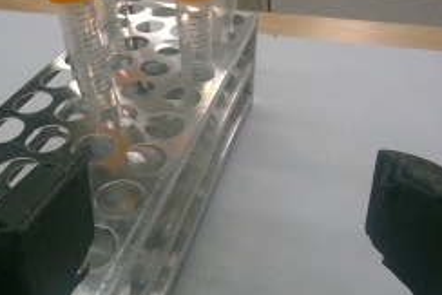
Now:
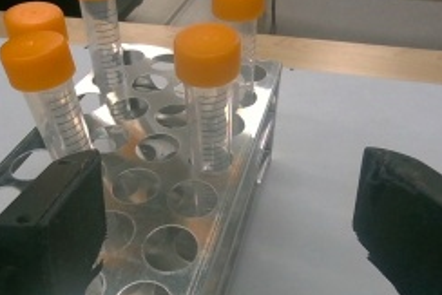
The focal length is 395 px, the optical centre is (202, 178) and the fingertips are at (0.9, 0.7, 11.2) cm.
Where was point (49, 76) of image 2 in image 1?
out of view
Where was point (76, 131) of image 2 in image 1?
[94, 42]
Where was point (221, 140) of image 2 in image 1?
[205, 51]
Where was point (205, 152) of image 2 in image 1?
[192, 60]
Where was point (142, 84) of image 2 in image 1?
[142, 28]
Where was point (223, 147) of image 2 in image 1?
[206, 58]
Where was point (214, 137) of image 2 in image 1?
[199, 48]
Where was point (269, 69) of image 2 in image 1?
[247, 17]
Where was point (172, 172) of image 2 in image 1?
[168, 82]
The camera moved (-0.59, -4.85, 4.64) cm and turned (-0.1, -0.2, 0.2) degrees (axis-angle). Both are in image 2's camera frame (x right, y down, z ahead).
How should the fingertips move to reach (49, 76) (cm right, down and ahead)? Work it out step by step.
Same point in image 1: out of view, so can't triangulate
Depth by eye ~ 12.1 cm
Right of the camera = (x - centre x) * depth / focal length = (49 - 202) * 12.1 / 395 = -4.7 cm
Down from the camera = (y - centre y) * depth / focal length = (76 - 178) * 12.1 / 395 = -3.1 cm
From the fingertips = (right, down, depth) - fingertips = (-4.7, -3.1, 12.1) - (0.9, 0.7, 11.2) = (-5.6, -3.8, 0.9) cm
If I closed now, would that point be between the fingertips? no
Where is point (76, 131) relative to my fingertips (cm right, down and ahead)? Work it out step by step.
Same point in image 1: (94, 42)
Lens distortion: small
Without the rotation = (94, 42) rotated by (0.1, 0.2, -0.2) degrees = (95, 42)
Shift in y = 42 - 131 = -89 px
Pixels from centre = 42 - 178 = -136 px
Depth = (focal length * move down - pixels from centre * move ahead) / shift = (395 * (-4.85) - (-136) * 4.64) / (-89) = (-1915.75 - (-631.04)) / (-89) = -1284.71 / (-89) = 14.4 cm
Right of the camera = (x - centre x) * depth / focal length = (76 - 202) * 14.4 / 395 = -4.6 cm
Down from the camera = (y - centre y) * depth / focal length = (131 - 178) * 14.4 / 395 = -1.7 cm
From the fingertips = (right, down, depth) - fingertips = (-4.6, -1.7, 14.4) - (0.9, 0.7, 11.2) = (-5.5, -2.4, 3.2) cm
If I closed now, would that point be between the fingertips? no
